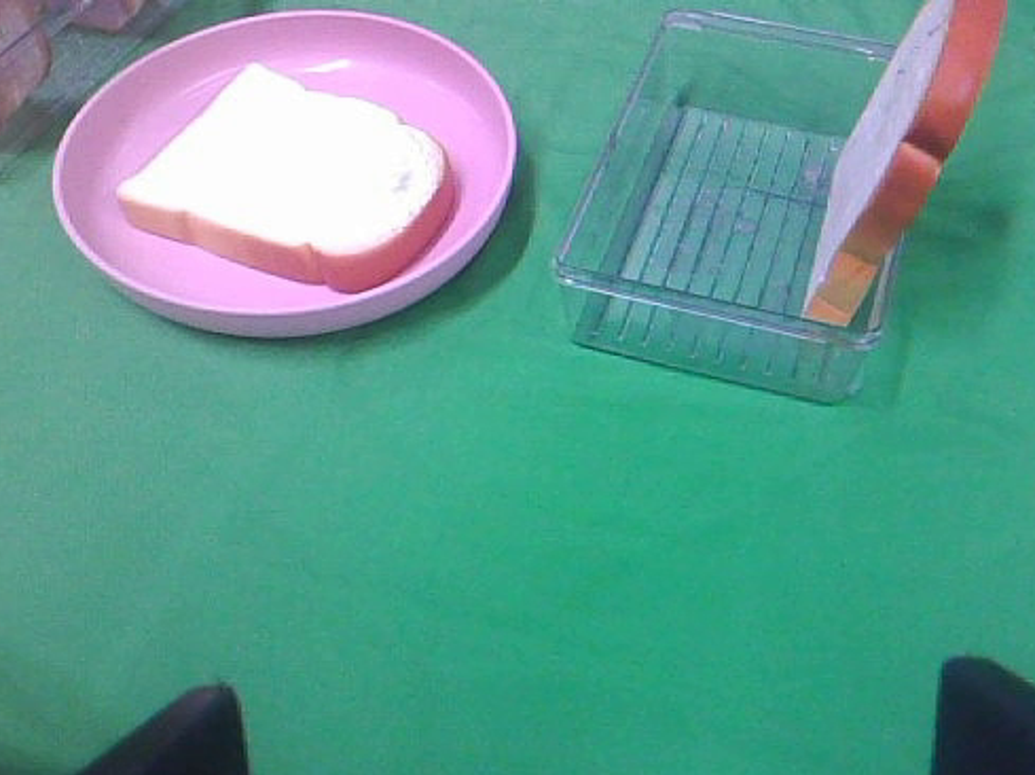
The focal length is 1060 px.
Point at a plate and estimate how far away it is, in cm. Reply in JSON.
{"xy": [481, 106], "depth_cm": 50.7}
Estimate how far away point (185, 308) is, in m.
0.429
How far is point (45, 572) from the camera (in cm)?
38.3
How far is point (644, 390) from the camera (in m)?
0.437
